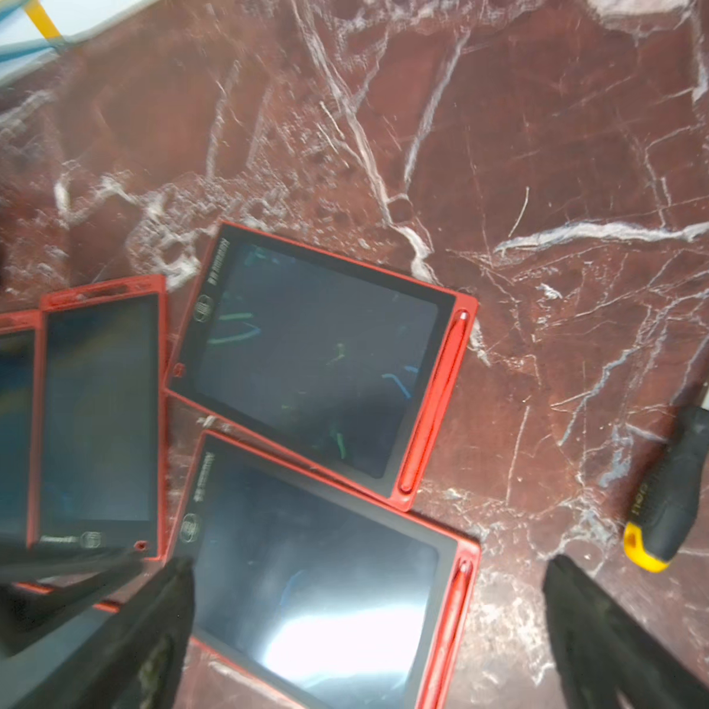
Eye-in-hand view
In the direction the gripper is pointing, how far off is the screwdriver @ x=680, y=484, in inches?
3.9 in
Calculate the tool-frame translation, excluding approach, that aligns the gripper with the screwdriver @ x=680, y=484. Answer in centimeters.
16.6 cm right and 6.7 cm down
